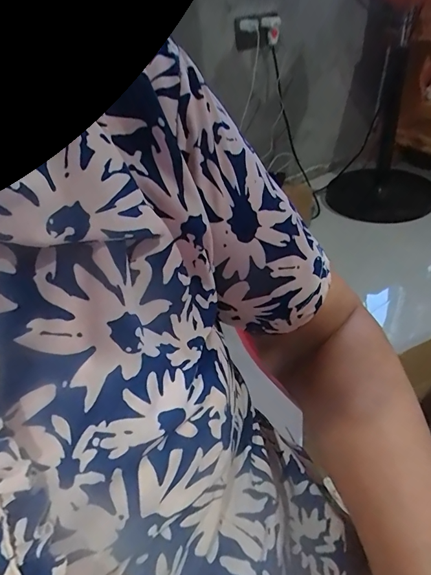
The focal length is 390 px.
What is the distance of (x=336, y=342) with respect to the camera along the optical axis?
267mm

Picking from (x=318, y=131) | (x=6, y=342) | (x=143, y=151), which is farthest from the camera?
(x=318, y=131)

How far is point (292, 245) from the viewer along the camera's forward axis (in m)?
0.24

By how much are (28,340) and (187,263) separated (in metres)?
0.08

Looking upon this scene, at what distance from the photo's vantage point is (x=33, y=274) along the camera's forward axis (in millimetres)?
150

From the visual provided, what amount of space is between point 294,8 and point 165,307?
142.6cm

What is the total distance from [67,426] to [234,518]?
125 millimetres

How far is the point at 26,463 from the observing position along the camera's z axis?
0.14 meters

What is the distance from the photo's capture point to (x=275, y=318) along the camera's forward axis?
0.26 m

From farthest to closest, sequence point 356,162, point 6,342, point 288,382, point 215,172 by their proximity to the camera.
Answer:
1. point 356,162
2. point 288,382
3. point 215,172
4. point 6,342

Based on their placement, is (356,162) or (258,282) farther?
(356,162)

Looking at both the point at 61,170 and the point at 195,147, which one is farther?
the point at 195,147

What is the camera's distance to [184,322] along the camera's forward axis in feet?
0.66

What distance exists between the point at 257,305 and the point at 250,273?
0.083 feet

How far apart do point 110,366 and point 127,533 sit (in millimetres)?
72

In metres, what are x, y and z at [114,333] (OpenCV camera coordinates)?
(-0.039, 0.018, 0.152)

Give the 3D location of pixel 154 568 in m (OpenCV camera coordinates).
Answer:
(-0.028, 0.128, 0.177)

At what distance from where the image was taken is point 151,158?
18.4 cm

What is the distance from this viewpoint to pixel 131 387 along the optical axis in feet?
0.51

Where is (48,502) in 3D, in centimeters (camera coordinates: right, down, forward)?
(-6.3, 8.1, 14.6)

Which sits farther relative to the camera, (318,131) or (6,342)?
(318,131)

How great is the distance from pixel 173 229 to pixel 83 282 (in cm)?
5.5

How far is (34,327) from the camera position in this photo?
0.482 ft
